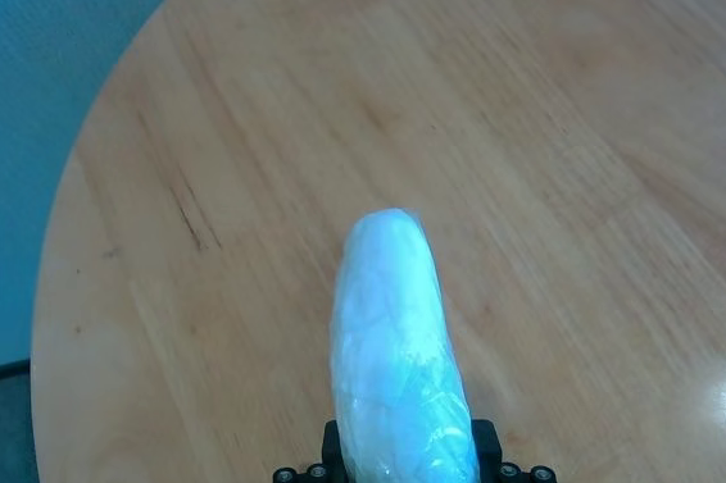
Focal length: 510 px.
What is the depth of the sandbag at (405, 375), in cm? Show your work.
Real size ≈ 4.1 cm
Opposite edges: (331, 390), (456, 365)
Apparent size = √((456 - 331)² + (390 - 365)²) = 127 px
Distance from the camera = focal length · real size / apparent size = 510 · 4.1 / 127 = 16.5 cm
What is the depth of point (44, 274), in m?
0.223
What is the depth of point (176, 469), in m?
0.193
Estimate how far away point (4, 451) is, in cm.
93.4
